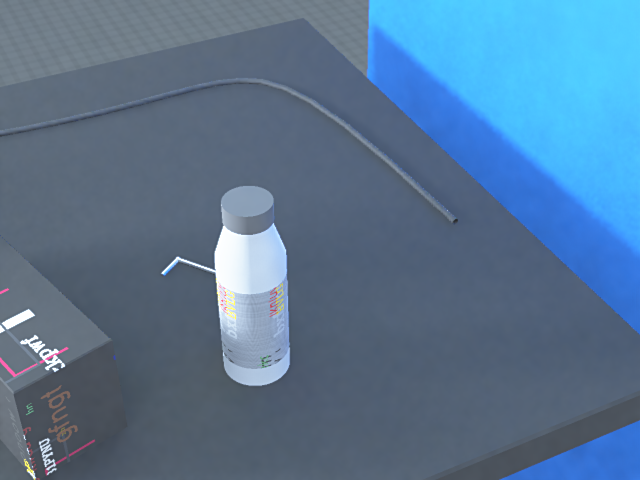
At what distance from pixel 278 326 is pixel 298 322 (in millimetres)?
69

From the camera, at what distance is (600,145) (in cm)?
82.0

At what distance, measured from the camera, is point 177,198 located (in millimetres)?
827

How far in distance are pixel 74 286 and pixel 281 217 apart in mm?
163

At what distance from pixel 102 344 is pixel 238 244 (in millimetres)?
94

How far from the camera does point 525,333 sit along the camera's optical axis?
705mm

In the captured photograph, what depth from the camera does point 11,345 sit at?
23.35 inches

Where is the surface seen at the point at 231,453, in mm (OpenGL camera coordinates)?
(-52, -126, -626)

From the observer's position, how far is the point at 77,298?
0.735 m

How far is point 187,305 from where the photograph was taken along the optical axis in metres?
0.729

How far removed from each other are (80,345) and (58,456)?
7.1 cm

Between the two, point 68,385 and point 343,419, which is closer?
point 68,385

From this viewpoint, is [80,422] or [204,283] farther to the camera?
[204,283]

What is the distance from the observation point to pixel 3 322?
60.8cm

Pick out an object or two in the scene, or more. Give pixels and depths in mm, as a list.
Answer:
- hex key (186, 263): 761 mm

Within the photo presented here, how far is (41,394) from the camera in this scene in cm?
57.9

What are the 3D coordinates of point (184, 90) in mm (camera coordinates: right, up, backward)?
(-121, 133, -949)

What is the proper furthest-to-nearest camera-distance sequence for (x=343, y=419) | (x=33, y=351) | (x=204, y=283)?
(x=204, y=283) > (x=343, y=419) > (x=33, y=351)
